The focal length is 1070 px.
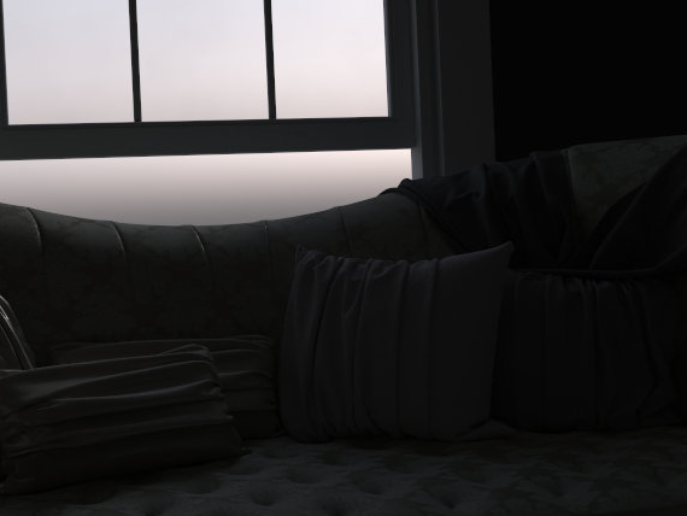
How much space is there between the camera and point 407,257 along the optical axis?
2.80 meters

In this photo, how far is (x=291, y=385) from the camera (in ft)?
8.37

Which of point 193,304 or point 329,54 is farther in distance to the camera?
point 329,54

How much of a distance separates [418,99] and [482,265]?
108cm

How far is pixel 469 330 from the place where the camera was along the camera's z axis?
244cm

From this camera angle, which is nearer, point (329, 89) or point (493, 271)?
point (493, 271)

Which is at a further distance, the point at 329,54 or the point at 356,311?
the point at 329,54

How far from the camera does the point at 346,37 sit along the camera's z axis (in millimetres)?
3449

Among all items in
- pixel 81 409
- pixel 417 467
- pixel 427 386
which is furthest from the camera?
pixel 427 386

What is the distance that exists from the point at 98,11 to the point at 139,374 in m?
1.46

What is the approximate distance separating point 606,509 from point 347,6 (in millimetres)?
2023

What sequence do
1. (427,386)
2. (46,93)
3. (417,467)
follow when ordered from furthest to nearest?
(46,93), (427,386), (417,467)

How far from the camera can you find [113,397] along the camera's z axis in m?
2.11

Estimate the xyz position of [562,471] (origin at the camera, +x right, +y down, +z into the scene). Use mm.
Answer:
(415, 407, 2080)

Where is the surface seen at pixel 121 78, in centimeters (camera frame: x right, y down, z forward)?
(-68, -55, 324)

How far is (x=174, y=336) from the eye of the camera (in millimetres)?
2612

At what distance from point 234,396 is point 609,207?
106cm

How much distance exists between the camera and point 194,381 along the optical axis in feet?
7.49

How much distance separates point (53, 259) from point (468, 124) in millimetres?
1486

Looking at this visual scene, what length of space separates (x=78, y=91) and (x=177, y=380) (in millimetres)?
1299

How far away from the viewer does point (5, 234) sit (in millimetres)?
2544

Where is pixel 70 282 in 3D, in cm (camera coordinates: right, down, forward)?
(-66, 6, 256)

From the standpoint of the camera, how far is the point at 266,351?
2.57 meters
